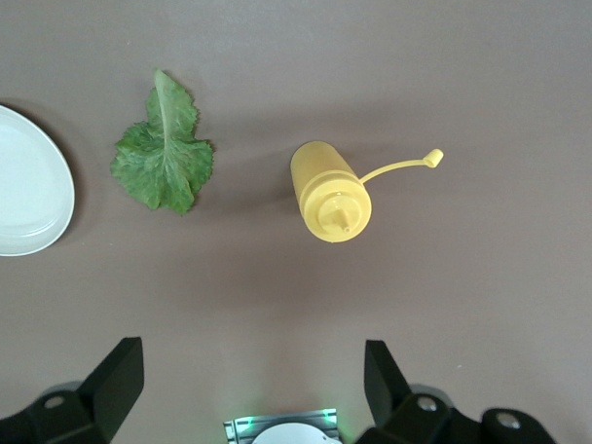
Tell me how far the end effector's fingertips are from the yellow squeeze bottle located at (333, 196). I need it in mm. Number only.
186

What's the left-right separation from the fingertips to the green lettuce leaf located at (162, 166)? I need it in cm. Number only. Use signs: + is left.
13.4

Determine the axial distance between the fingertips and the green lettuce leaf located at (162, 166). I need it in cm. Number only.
31.1

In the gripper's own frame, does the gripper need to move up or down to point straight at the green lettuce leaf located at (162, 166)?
up

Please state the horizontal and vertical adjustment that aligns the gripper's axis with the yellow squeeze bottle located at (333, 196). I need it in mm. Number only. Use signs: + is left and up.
(-56, 54)

